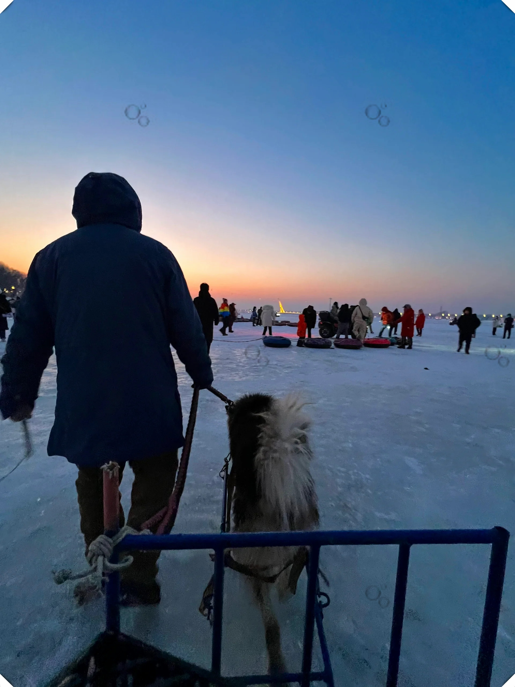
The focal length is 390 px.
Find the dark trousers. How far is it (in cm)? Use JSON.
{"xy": [139, 511], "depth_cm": 180.9}
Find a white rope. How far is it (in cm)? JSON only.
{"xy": [99, 559], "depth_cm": 109.0}
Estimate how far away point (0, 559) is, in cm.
215.9
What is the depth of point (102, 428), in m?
1.557
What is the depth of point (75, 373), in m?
1.542
